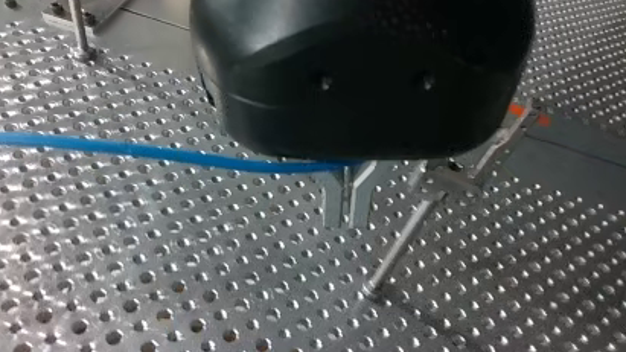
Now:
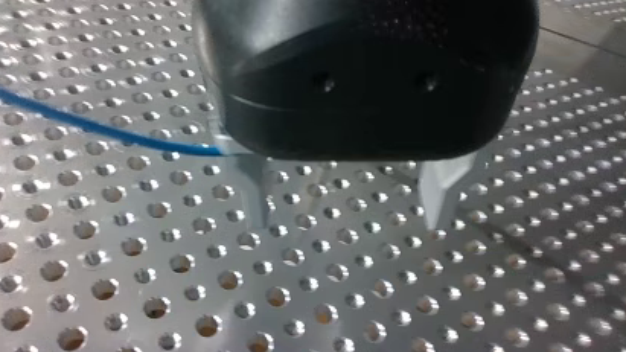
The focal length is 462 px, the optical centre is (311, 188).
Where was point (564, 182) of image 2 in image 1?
[555, 306]
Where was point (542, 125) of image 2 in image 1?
[536, 248]
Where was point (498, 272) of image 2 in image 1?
out of view
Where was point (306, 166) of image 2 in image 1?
[356, 321]
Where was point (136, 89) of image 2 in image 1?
[217, 261]
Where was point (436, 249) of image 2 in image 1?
out of view
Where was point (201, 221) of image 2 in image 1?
out of view
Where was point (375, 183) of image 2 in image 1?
[410, 330]
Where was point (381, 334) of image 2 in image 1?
out of view
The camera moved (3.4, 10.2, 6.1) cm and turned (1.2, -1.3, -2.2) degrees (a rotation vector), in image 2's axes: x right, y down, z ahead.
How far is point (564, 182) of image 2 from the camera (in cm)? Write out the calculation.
In image 1: (555, 306)
Lens distortion: small
Corrected for the turn = (555, 306) rotated by (-1.2, 1.3, 2.2) degrees = (565, 328)
Parallax in y = 328 - 182 = 146 px
Pixels from centre = 328 - 188 = 140 px
Depth = (focal length · move down - pixels from centre · move ahead) / parallax = (462 · 10.2 - 140 · 6.1) / 146 = (4712.4 - 854) / 146 = 3858.4 / 146 = 26.4 cm
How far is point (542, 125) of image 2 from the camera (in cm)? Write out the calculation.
In image 1: (536, 248)
Lens distortion: small
Corrected for the turn = (536, 248) rotated by (-1.2, 1.3, 2.2) degrees = (547, 268)
Parallax in y = 268 - 125 = 143 px
Pixels from centre = 268 - 188 = 80 px
Depth = (focal length · move down - pixels from centre · move ahead) / parallax = (462 · 10.2 - 80 · 6.1) / 143 = (4712.4 - 488) / 143 = 4224.4 / 143 = 29.5 cm
